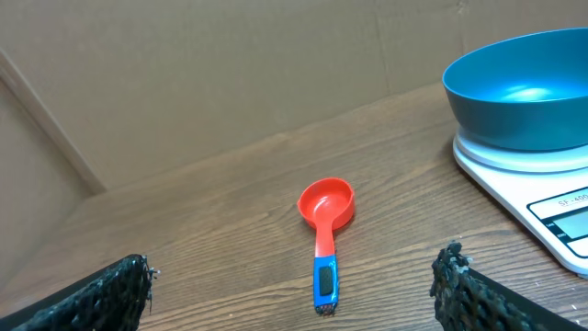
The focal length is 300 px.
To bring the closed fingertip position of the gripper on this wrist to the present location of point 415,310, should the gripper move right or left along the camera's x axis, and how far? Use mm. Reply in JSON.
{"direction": "right", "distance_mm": 96}

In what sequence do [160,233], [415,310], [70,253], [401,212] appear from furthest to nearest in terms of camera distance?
[70,253] → [160,233] → [401,212] → [415,310]

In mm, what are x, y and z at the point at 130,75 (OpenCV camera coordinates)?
(-307, -169, 554)

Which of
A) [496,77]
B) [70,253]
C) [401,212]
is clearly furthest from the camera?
[70,253]

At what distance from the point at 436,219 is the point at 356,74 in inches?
13.88

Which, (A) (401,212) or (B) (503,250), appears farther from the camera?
(A) (401,212)

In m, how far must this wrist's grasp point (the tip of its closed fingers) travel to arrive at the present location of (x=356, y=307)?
0.187

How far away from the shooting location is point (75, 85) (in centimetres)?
55.9

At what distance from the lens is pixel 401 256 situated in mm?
279

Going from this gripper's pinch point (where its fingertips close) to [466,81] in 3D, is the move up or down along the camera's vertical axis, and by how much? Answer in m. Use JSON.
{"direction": "up", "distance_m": 0.134}

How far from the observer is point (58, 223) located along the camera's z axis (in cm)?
60.1

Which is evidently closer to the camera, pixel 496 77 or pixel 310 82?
pixel 496 77

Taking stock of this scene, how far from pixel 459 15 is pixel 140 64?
0.582 meters

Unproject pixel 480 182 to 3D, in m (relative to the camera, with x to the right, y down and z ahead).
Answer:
(0.189, 0.017, 0.303)

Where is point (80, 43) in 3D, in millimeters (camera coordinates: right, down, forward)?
(-381, -217, 524)

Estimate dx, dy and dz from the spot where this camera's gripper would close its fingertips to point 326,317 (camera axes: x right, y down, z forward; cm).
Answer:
(2.8, 9.6, 15.9)

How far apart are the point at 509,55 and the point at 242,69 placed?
41.2 cm

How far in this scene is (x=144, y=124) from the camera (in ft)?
1.972

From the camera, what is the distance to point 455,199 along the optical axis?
12.32 inches

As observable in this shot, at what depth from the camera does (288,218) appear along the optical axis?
38.1cm

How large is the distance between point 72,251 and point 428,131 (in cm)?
60.9

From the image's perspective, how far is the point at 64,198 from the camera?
0.630 meters

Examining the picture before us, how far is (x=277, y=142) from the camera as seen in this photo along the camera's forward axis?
22.87 inches

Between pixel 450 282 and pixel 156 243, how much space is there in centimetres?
43.3

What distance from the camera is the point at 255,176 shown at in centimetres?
50.0

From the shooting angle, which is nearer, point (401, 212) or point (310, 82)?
point (401, 212)

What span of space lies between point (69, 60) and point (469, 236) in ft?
2.230
